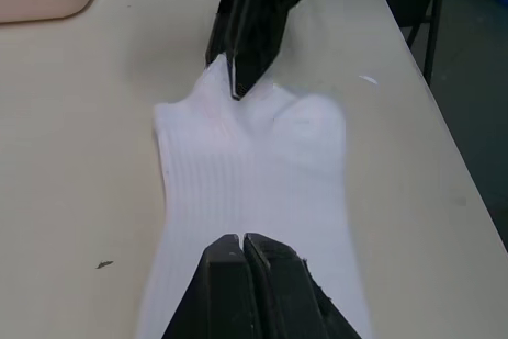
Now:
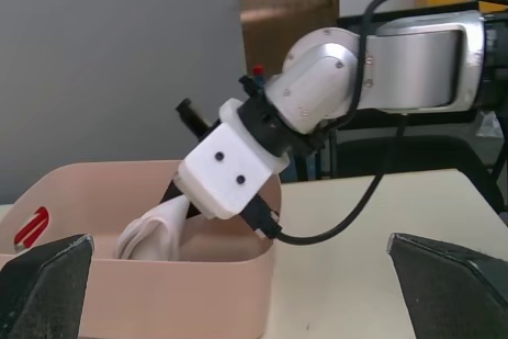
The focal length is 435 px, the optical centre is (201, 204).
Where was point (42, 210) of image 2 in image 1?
out of view
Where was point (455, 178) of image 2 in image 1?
out of view
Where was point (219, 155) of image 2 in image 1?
out of view
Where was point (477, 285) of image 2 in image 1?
on the gripper
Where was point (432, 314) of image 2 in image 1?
on the gripper
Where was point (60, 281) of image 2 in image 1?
on the gripper
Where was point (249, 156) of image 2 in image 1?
out of view
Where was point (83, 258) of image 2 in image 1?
on the gripper
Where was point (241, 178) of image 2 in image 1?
out of view
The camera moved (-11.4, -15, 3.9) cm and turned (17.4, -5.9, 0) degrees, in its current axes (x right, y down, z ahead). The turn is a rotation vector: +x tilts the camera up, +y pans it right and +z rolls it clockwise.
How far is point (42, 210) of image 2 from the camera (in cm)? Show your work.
Match in image 1: out of view, so can't triangulate
Estimated depth ~ 45.8 cm
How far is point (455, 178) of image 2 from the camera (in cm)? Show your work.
Match in image 1: out of view, so can't triangulate
Estimated depth ~ 52.6 cm
